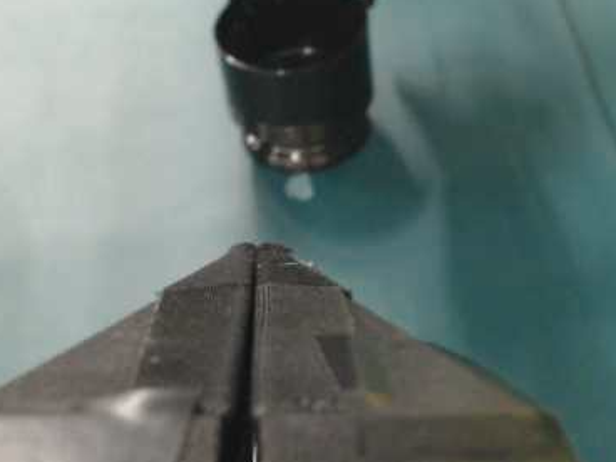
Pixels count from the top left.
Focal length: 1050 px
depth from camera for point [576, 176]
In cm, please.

About 48.5 centimetres.

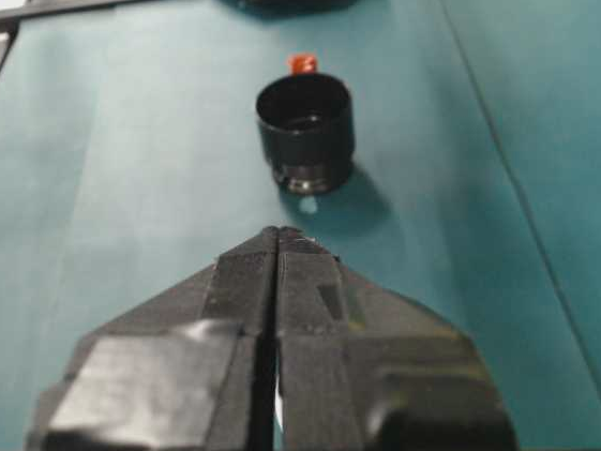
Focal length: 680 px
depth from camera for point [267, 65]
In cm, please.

About 65.2 centimetres.

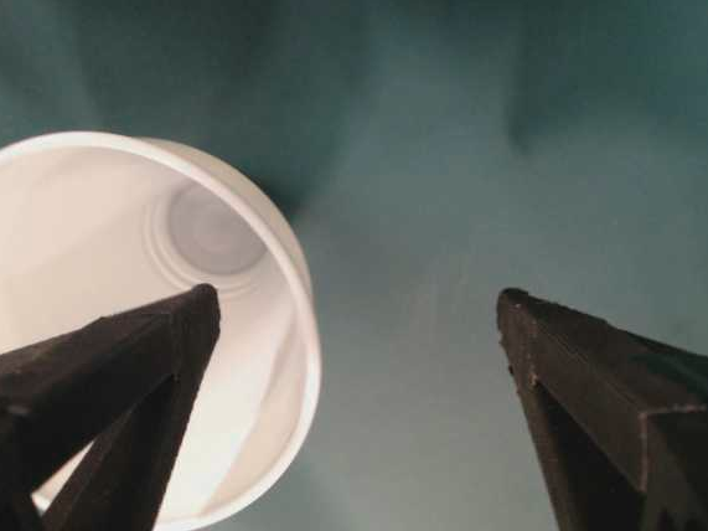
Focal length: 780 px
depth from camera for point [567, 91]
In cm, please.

About 19.0 centimetres.

